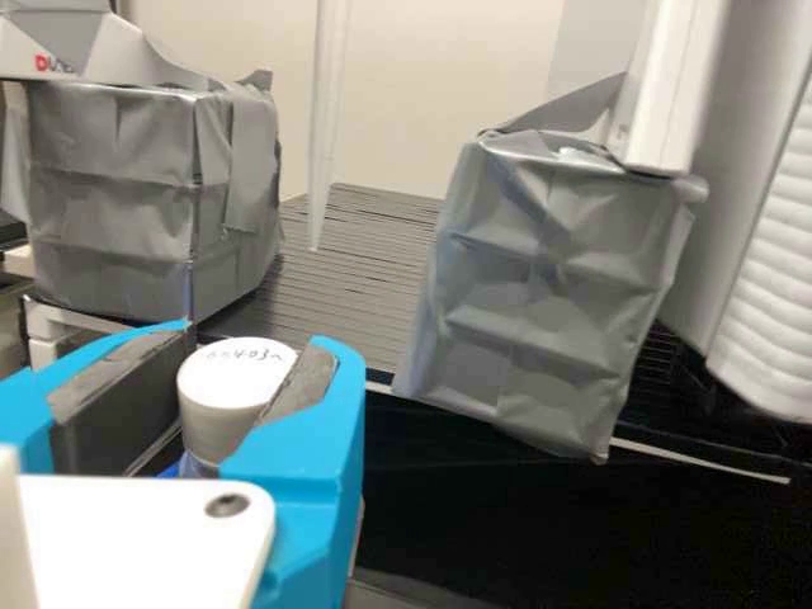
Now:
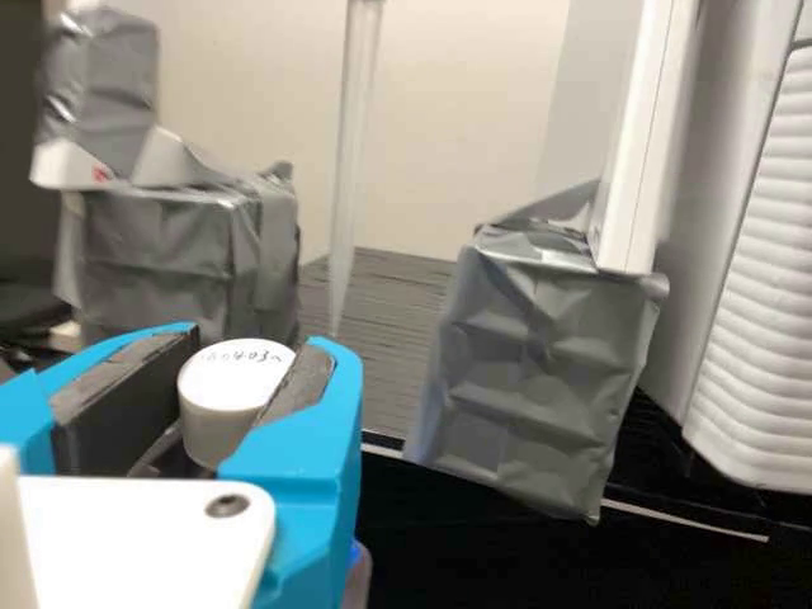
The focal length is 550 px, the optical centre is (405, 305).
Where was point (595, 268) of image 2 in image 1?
[621, 167]
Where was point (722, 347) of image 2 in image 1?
[763, 262]
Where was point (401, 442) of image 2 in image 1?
[391, 375]
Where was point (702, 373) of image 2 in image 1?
[734, 295]
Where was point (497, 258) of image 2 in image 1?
[506, 156]
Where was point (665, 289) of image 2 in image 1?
[703, 193]
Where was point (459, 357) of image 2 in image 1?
[458, 276]
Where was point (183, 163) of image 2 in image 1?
[143, 57]
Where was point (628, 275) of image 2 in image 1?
[662, 174]
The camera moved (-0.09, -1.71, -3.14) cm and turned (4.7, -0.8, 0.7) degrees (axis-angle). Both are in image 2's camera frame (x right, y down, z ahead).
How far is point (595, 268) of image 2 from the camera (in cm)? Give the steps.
Match in image 1: (621, 167)
Lens distortion: small
Without the rotation = (621, 167) rotated by (-4.7, 0.8, -0.7) degrees = (625, 211)
Disparity in y = 211 - 268 = -57 px
Pixels from centre = 211 - 305 = -94 px
Depth = (focal length · move down - pixels from centre · move ahead) / disparity = (550 · (-1.71) - (-94) · (-3.14)) / (-57) = (-940.5 - 295.16) / (-57) = -1235.66 / (-57) = 21.7 cm
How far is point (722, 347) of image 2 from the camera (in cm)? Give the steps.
Match in image 1: (763, 262)
Lens distortion: small
Without the rotation = (763, 262) rotated by (-4.7, 0.8, -0.7) degrees = (773, 303)
Disparity in x = 773 - 722 = 51 px
Pixels from centre = 773 - 405 = 368 px
Depth = (focal length · move right - pixels from centre · move ahead) / disparity = (550 · (-0.09) - 368 · (-3.14)) / 51 = (-49.5 - (-1155.52)) / 51 = 1106.02 / 51 = 21.7 cm
